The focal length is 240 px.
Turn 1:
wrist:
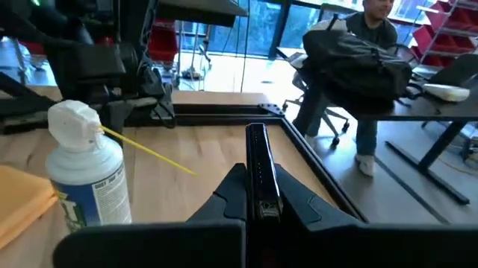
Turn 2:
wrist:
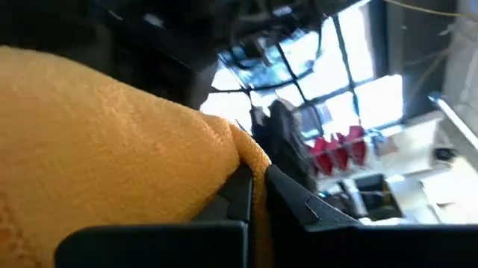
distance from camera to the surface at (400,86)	395.0 cm
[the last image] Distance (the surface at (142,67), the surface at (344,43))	395.3 cm
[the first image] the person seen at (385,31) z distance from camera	127.4 cm
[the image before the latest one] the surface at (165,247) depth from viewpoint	3.7 cm
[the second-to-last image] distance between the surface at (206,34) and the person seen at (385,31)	226.4 cm
